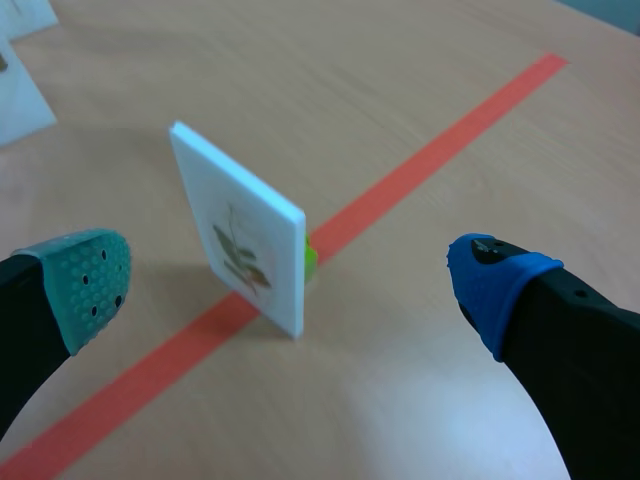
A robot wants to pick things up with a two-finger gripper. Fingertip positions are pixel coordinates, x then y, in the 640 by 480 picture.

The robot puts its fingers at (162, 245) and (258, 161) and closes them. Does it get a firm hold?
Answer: Yes

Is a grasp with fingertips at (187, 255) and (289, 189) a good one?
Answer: Yes

